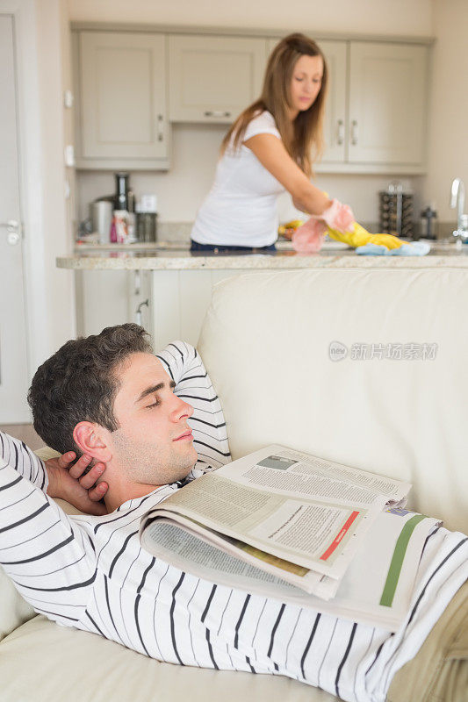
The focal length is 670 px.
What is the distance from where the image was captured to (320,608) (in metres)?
0.81

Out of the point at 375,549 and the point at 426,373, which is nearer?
the point at 375,549

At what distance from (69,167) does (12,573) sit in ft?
11.4

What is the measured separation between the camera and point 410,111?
183 inches

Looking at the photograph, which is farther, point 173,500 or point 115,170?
point 115,170

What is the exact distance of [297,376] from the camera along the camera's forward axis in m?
1.33

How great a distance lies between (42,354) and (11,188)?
0.88m

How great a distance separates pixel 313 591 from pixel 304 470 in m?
0.41

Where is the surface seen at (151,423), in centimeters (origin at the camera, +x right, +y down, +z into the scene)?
(-14, 12, 113)

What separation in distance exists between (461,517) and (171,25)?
13.0 feet

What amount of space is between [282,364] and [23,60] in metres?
2.79

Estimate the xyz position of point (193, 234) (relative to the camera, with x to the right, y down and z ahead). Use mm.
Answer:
(-159, -457, 2646)

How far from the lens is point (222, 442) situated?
1.37 m

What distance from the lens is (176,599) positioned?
0.93 metres

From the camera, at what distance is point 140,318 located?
2395 mm

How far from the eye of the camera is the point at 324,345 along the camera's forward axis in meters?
1.33

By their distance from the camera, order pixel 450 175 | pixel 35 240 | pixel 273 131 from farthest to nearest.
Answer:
pixel 450 175, pixel 35 240, pixel 273 131

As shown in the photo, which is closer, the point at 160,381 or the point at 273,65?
the point at 160,381

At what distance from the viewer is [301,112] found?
2494 mm

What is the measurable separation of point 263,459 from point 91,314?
2924 mm

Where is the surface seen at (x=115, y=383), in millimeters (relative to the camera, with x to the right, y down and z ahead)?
(-200, 54, 1140)

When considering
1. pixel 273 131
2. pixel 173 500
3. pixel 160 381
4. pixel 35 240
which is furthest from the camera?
pixel 35 240

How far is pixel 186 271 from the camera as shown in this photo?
198cm
